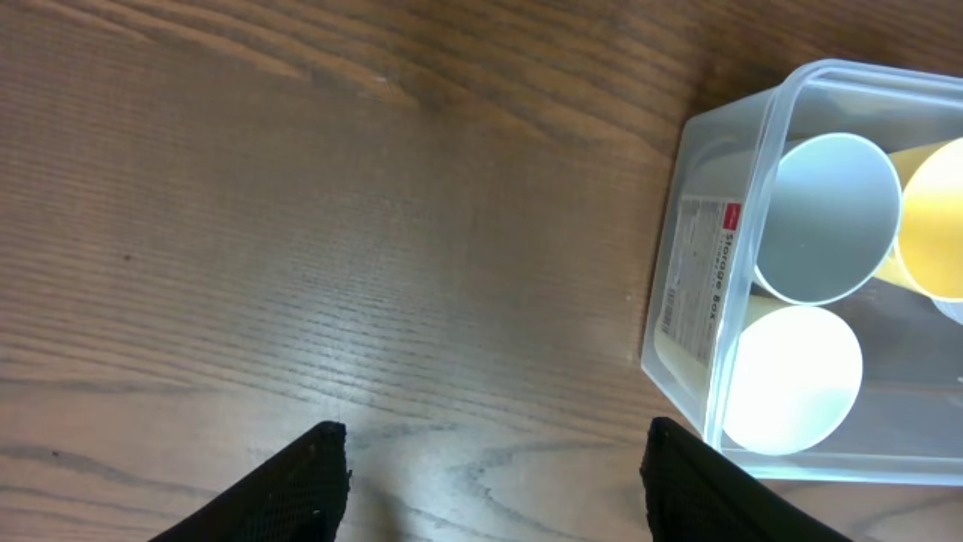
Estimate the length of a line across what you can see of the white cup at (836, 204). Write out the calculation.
Actual size ~ 7.6 cm
Edges: (813, 304), (853, 134)
Size in the image = sqrt((853 - 813)**2 + (304 - 134)**2) = 175 px
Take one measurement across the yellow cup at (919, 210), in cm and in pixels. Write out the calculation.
Actual size ~ 6.8 cm
Edges: (919, 148), (919, 291)
Size in the image = 291 - 148 = 143 px
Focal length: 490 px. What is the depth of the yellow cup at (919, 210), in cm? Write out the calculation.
Depth = focal length * actual size / size in the image = 490 * 6.8 / 143 = 23.3 cm
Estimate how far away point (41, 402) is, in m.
0.27
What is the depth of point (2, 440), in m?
0.27
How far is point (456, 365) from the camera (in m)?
0.30
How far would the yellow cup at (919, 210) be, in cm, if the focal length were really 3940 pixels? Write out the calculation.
Depth = focal length * actual size / size in the image = 3940 * 6.8 / 143 = 187.4 cm
